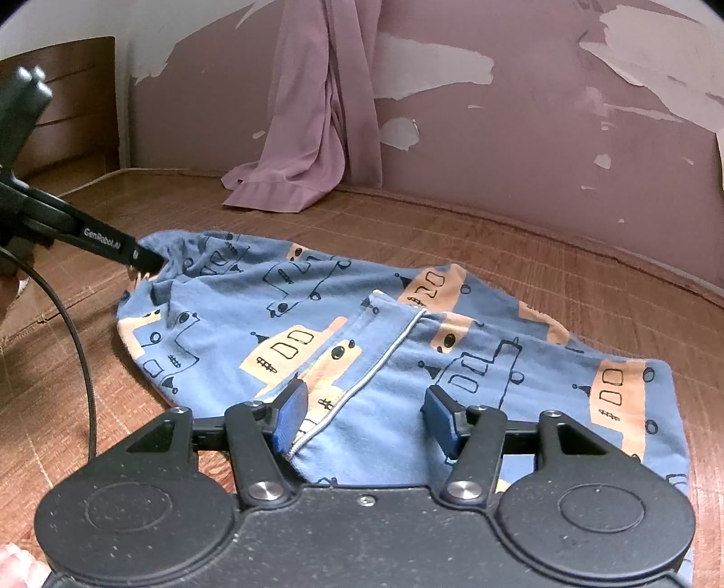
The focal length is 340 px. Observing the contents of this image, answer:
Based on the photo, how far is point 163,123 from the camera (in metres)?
0.786

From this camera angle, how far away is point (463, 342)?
20.6 centimetres

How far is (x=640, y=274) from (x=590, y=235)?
0.415 ft

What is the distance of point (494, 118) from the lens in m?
0.444

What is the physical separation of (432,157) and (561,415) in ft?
1.743

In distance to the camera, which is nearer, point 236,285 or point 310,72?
point 236,285

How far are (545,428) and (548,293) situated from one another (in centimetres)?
25.0

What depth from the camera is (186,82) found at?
677mm

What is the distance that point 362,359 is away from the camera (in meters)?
0.188

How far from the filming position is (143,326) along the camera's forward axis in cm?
19.9

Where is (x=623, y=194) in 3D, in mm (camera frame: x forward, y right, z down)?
(389, 398, -183)

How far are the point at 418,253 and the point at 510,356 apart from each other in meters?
0.174

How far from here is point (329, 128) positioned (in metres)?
0.498

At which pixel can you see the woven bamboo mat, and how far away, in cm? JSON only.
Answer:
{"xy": [565, 281], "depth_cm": 31.3}

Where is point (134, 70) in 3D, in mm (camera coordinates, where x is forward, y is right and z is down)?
(750, -843, -873)

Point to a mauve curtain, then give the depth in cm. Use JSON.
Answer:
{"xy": [312, 136], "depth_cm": 47.9}

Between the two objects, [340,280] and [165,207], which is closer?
[340,280]

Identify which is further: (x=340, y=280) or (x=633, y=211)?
(x=633, y=211)

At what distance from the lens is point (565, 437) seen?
7.7 cm
